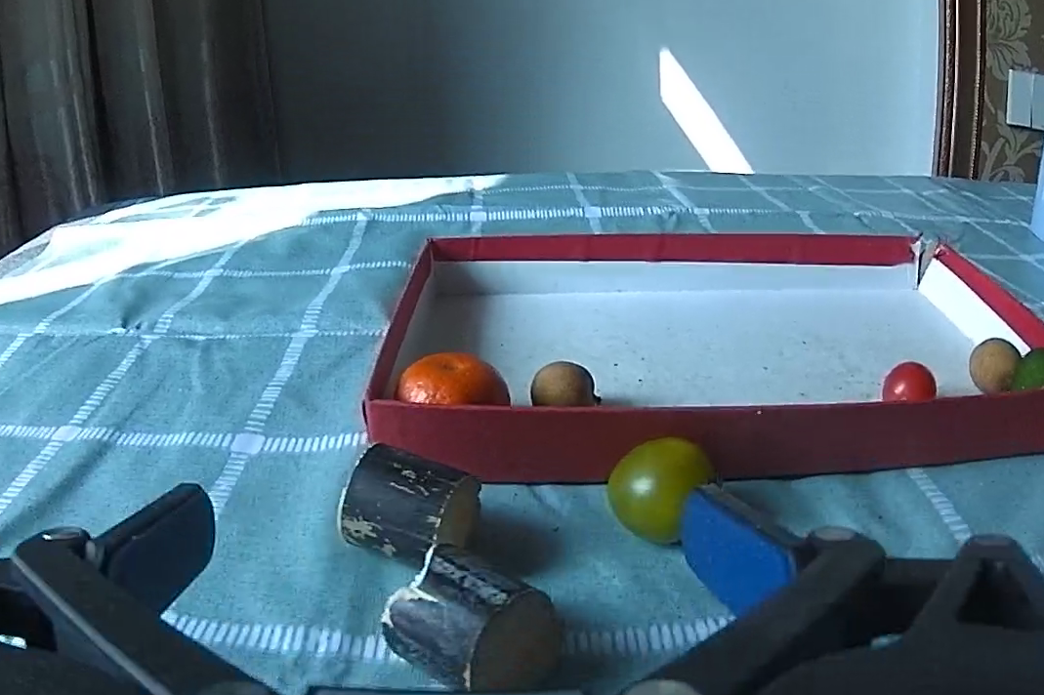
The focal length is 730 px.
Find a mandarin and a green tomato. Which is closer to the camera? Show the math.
Mandarin: at (453, 379), depth ≈ 26.4 cm
Green tomato: at (657, 487), depth ≈ 21.4 cm
Compare the depths: 21.4 < 26.4
Answer: green tomato
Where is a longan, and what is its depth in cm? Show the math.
Position in the image: (560, 384)
Endpoints: (530, 384), (594, 384)
Size in the image = 594 - 530 = 64 px
Real size ≈ 2.5 cm
Depth = focal length × real size / size in the image = 730 × 2.5 / 64 = 28.5 cm
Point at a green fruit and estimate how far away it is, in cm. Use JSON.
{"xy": [1043, 369], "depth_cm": 23.7}
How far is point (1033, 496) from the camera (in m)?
0.21
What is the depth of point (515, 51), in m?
1.20
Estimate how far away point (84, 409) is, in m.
0.32
